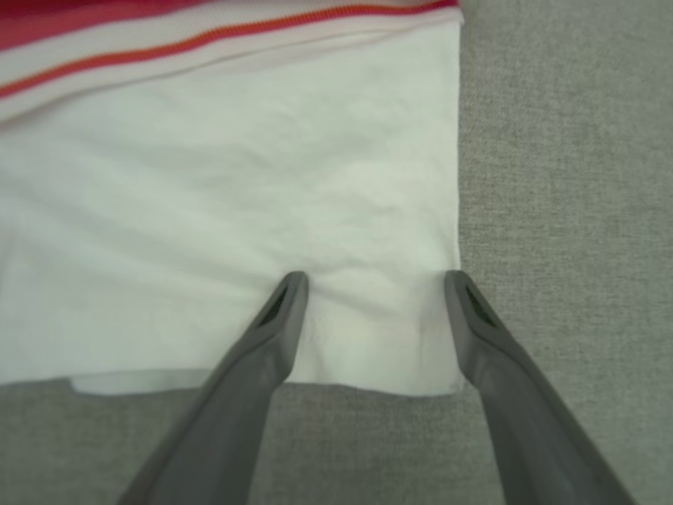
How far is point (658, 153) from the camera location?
0.379 feet

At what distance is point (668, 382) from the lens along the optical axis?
0.338 ft

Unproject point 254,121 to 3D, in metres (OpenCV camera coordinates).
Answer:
(-0.022, -0.036, 0.097)

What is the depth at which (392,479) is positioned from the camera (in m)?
0.09

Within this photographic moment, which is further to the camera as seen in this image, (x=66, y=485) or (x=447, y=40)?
(x=447, y=40)

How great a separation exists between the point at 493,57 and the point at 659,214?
8.0cm

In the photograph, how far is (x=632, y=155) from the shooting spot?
113 millimetres

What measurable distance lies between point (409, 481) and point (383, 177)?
84 mm

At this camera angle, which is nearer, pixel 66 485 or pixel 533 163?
pixel 66 485

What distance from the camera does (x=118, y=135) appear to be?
93mm

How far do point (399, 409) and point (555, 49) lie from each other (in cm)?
13.3

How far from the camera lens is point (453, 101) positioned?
10.3cm

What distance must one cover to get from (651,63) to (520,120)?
76mm

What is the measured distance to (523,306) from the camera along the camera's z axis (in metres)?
0.10

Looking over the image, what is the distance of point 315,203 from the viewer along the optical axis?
98 millimetres

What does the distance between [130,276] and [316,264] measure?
0.05 m

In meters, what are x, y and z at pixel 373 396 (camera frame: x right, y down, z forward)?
(0.010, 0.038, 0.091)

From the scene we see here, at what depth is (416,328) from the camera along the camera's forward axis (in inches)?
3.80

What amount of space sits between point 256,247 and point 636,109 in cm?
14.5

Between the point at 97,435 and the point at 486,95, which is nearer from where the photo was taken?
the point at 97,435

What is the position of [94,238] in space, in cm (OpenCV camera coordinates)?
(-6.1, -0.4, 9.0)
